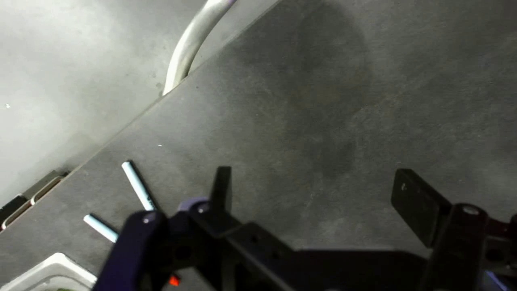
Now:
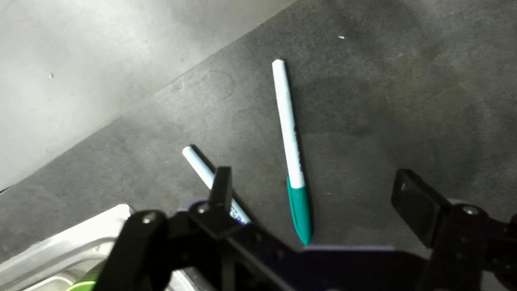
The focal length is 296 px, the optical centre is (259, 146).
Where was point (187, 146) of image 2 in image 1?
[87, 214]
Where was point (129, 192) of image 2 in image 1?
[58, 244]
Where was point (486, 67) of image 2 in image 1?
[250, 152]
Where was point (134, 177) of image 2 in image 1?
[59, 236]
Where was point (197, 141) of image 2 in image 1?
[93, 210]
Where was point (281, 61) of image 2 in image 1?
[128, 162]
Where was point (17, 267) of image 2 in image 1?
out of view
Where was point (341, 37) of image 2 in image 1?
[161, 145]
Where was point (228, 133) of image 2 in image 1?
[111, 204]
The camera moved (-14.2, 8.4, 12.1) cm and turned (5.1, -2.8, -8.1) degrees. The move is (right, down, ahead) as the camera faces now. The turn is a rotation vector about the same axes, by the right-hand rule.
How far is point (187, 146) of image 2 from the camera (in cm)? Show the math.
Match in image 1: (87, 214)
Lens distortion: small
Corrected for the turn = (87, 214) rotated by (-5.1, 2.8, 8.1) degrees = (93, 216)
Shift in x = 93 - 187 = -94 px
Pixels from centre = 93 - 259 = -166 px
Depth = (focal length * move right - pixels from centre * move ahead) / shift = (296 * (-14.2) - (-166) * 12.1) / (-94) = (-4203.2 - (-2008.6)) / (-94) = -2194.6 / (-94) = 23.3 cm
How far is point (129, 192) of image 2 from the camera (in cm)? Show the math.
Match in image 1: (58, 244)
Lens distortion: small
Corrected for the turn = (58, 244) rotated by (-5.1, 2.8, 8.1) degrees = (60, 242)
Shift in x = 60 - 129 = -69 px
Pixels from centre = 60 - 259 = -199 px
Depth = (focal length * move right - pixels from centre * move ahead) / shift = (296 * (-14.2) - (-199) * 12.1) / (-69) = (-4203.2 - (-2407.9)) / (-69) = -1795.3 / (-69) = 26.0 cm
